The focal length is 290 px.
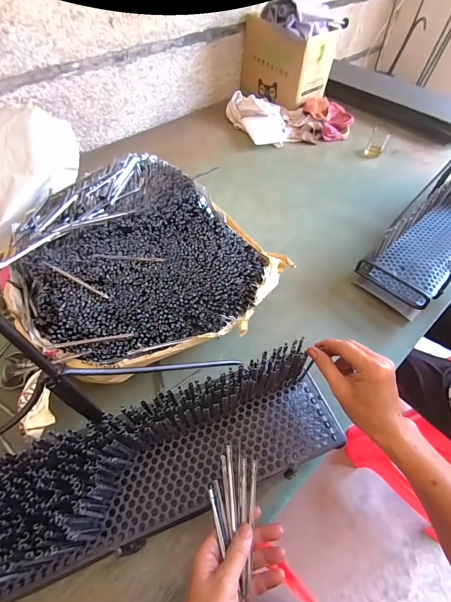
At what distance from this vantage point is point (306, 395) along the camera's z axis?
42.6 centimetres

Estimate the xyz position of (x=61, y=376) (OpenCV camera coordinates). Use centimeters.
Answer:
(-16.6, 7.7, 29.4)

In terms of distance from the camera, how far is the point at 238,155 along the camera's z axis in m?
0.97

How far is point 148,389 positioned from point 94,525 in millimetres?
210

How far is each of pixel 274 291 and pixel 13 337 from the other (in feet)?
1.69

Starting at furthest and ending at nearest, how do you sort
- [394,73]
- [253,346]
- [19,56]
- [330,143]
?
[394,73] → [330,143] → [19,56] → [253,346]

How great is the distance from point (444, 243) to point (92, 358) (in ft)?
2.39

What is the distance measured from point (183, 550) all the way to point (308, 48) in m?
1.32

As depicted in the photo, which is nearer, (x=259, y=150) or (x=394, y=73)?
(x=259, y=150)

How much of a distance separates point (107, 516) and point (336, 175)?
95.3 centimetres

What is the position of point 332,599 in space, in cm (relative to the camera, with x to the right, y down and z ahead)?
(29.5, 82.6, 80.6)

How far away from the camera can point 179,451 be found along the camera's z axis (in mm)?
384

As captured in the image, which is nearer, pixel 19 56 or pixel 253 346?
pixel 253 346

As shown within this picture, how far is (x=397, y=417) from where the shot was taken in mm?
321

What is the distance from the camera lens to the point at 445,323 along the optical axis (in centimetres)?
72.2

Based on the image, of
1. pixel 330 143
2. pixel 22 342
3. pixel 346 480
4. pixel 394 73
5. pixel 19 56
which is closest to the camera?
pixel 22 342

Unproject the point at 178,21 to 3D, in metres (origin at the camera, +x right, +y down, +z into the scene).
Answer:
(-0.148, -0.881, 0.918)

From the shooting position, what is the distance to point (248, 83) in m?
1.17

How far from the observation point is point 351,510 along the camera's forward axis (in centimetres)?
92.8

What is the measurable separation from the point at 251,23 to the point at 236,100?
0.910ft

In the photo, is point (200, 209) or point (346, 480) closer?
point (200, 209)

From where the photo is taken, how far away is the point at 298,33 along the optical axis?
0.91 meters

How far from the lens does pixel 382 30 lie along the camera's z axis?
1477 mm
